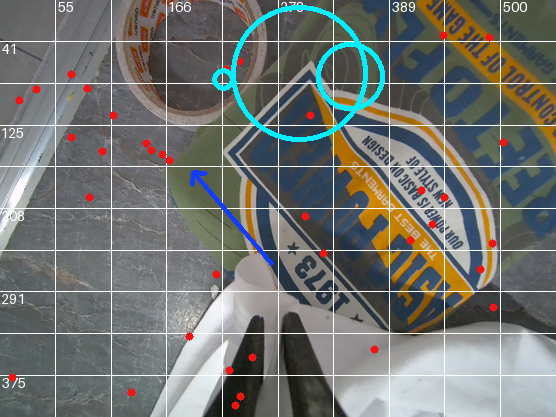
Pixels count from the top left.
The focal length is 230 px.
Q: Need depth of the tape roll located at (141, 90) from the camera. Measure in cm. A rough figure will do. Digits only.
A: 14
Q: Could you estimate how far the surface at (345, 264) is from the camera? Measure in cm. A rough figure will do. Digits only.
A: 14
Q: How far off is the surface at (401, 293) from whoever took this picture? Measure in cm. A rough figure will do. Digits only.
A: 14
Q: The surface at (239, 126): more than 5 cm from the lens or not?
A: yes
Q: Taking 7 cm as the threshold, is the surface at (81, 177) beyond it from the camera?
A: yes
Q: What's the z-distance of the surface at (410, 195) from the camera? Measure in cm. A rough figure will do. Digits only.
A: 13
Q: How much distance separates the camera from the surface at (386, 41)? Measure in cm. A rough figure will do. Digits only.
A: 13
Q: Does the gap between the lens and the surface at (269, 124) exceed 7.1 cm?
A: yes
